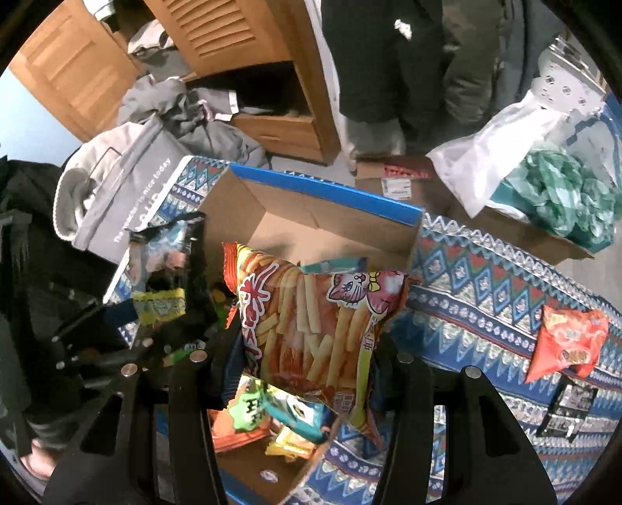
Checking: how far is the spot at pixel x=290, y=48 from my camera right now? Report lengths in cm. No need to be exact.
It's 41 cm away.

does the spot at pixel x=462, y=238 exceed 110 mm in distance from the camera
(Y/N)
Y

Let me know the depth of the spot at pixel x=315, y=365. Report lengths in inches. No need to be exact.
About 3 in.

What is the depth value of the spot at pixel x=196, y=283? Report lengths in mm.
About 154 mm from the camera.

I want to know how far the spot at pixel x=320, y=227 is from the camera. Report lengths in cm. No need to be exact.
About 31 cm from the camera.

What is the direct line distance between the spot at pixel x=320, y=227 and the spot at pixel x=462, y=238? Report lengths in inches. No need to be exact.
Around 7 in.

